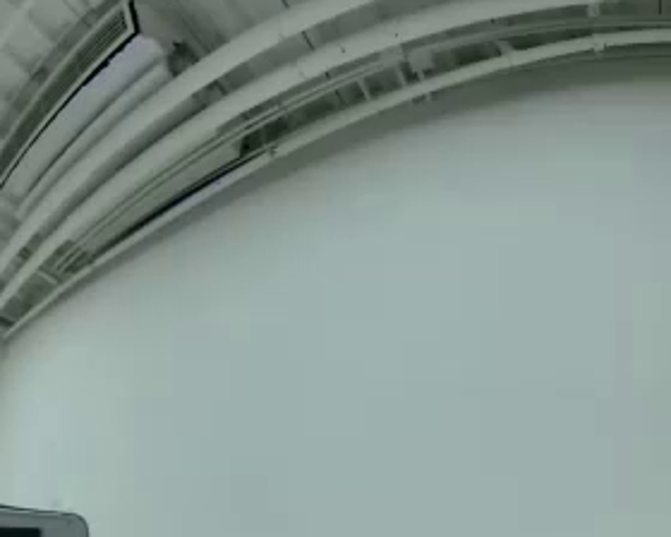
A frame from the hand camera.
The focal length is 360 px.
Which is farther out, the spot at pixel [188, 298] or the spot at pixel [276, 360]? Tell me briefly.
The spot at pixel [188, 298], by depth.
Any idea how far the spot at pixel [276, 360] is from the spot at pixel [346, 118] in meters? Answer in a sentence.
I'd say 1.0 metres.
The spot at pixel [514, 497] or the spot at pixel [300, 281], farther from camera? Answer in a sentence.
My answer is the spot at pixel [300, 281].
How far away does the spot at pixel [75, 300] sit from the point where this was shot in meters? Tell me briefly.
Approximately 2.2 metres.
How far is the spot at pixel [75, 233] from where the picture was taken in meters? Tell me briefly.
2.1 metres, roughly.
